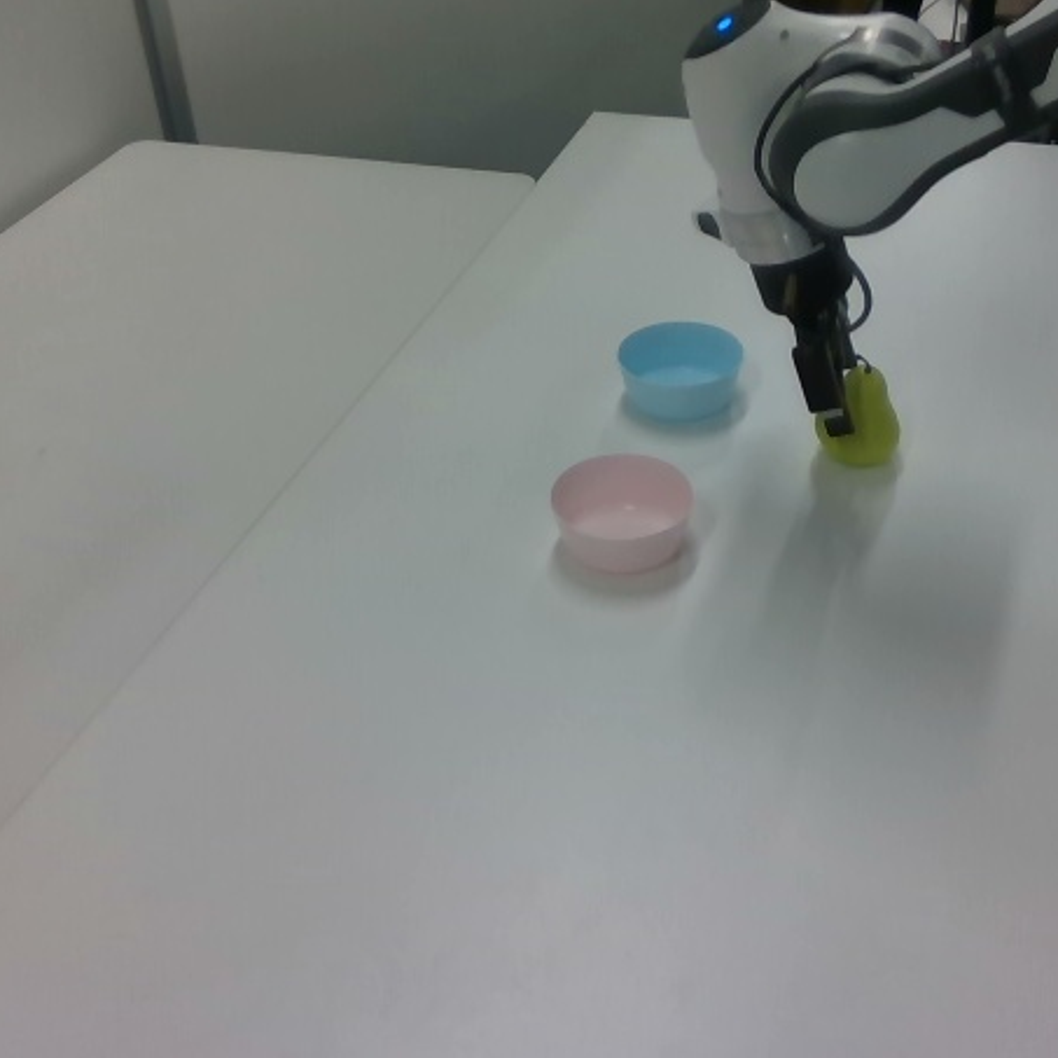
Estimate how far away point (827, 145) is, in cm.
91.6
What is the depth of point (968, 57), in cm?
88.0
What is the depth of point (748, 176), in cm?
104.5
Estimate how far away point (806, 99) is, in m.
0.95
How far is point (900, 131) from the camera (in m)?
0.90
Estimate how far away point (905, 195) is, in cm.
92.8
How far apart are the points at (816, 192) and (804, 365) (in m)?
0.20
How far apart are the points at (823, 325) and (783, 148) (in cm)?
21.3
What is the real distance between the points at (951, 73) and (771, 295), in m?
0.27
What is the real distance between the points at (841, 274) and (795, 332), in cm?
6.6
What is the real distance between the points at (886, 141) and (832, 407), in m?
0.27
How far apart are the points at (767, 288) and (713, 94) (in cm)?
17.3
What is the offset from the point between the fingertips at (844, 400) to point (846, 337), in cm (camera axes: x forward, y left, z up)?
0.9, -0.4, 5.5
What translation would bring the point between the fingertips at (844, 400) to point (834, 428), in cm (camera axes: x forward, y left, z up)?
-4.9, 1.9, -2.6
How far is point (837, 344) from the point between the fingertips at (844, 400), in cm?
8.4
